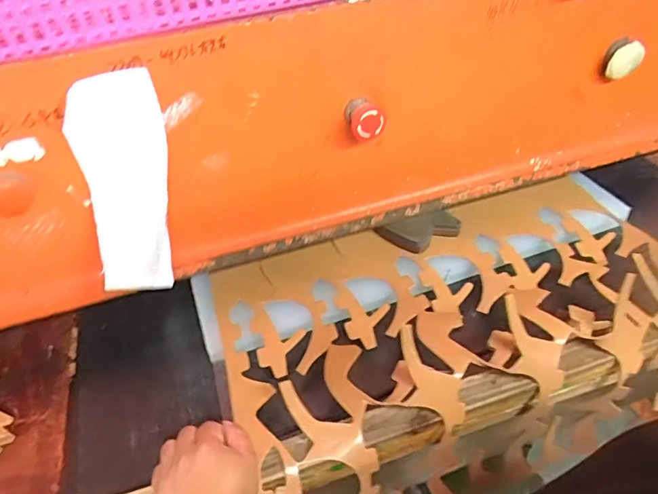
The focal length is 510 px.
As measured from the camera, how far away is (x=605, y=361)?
538mm

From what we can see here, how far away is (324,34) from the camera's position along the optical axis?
50.6 cm

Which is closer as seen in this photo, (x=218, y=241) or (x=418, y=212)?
(x=218, y=241)

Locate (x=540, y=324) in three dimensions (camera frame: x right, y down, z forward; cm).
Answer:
(22.6, 8.2, 54.2)

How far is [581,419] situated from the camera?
603 millimetres

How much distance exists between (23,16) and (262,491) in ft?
1.506

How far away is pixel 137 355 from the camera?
24.27 inches

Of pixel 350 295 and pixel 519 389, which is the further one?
pixel 350 295

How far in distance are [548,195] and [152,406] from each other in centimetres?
60.1

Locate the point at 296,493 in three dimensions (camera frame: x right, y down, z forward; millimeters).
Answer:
(-32, 240, 491)

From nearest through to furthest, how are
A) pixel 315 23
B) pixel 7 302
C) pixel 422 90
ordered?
pixel 315 23
pixel 7 302
pixel 422 90

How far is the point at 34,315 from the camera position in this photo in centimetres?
57.6

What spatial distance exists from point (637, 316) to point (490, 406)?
0.190 metres

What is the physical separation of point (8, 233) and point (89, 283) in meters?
0.095

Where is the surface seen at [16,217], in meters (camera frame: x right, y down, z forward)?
(-0.314, -0.030, 0.509)

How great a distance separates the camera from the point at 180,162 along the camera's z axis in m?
0.524

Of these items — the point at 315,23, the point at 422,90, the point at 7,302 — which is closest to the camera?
the point at 315,23

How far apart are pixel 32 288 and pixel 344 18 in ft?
1.449

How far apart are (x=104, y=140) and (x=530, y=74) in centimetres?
51.1

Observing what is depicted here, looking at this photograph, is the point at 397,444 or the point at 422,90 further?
the point at 422,90

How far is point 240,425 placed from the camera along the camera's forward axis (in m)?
0.501

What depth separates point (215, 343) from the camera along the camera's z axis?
1.932 feet

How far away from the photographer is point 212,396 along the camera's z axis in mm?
554
